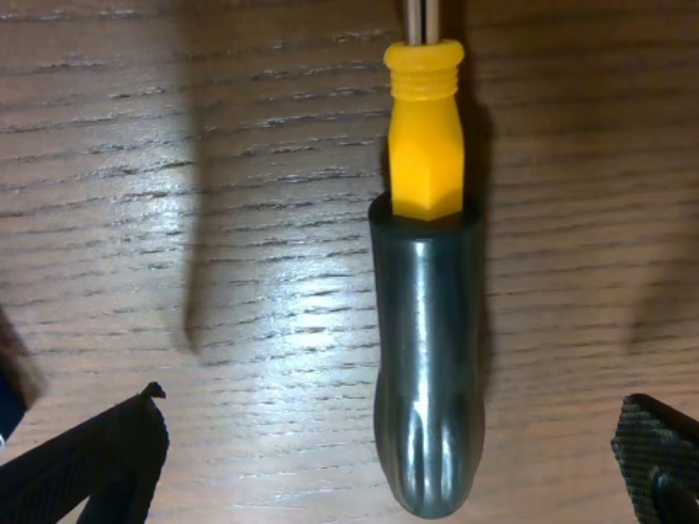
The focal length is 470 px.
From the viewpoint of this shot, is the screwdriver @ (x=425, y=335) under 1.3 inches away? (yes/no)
No.
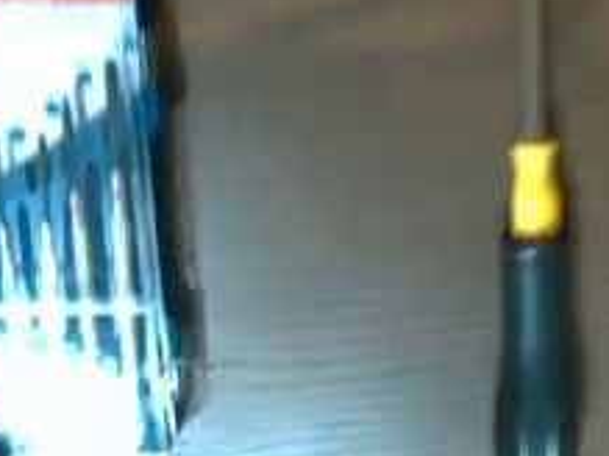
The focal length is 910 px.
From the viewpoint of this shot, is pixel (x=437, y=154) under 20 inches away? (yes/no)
Yes.
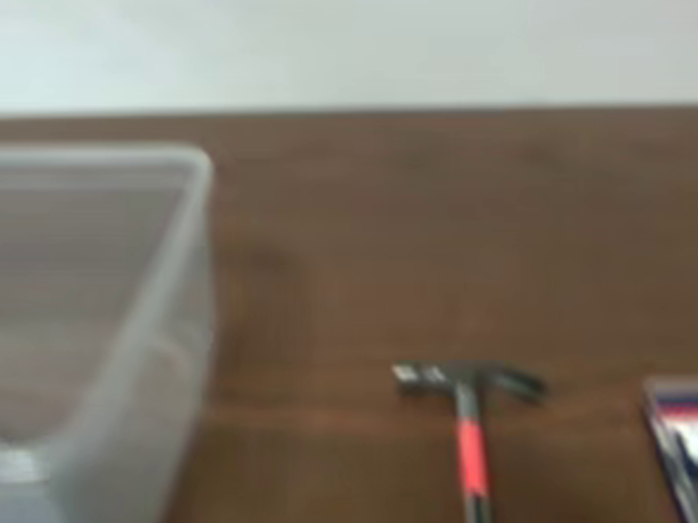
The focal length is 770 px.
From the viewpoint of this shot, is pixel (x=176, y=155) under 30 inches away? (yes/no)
Yes.
